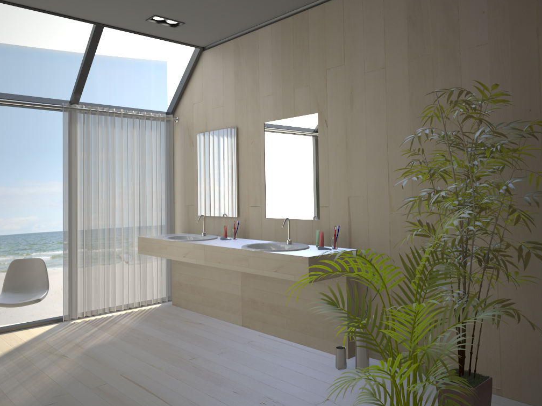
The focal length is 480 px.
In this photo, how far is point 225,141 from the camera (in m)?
4.68

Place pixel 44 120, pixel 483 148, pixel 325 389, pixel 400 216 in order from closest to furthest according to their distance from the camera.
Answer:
pixel 483 148
pixel 325 389
pixel 400 216
pixel 44 120

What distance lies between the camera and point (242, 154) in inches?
178

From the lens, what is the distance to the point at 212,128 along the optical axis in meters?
4.88

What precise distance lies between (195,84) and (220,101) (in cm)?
52

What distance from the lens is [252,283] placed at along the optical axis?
13.9 ft

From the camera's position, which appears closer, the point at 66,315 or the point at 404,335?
the point at 404,335

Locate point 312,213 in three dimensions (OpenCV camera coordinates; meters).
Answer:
(0.34, 0.08, 3.89)

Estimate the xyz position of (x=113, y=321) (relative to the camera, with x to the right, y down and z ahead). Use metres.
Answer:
(-1.50, 1.13, 4.62)

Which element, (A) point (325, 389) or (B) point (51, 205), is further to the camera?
(B) point (51, 205)

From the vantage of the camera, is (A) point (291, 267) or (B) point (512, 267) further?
(A) point (291, 267)

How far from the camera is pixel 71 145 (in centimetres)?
462

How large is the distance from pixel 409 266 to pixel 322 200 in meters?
0.89

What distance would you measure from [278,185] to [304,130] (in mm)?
557

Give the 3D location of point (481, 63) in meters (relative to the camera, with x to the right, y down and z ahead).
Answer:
(1.27, -0.85, 2.83)

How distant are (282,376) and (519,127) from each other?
2130 millimetres

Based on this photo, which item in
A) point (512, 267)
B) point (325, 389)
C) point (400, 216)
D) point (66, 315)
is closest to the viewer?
point (512, 267)

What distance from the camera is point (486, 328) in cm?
288

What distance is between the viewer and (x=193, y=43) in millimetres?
4811

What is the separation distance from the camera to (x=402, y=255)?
3.29 meters

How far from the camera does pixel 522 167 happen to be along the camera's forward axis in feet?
8.82

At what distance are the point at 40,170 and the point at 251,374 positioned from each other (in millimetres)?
12529

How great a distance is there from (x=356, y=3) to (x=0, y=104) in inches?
128
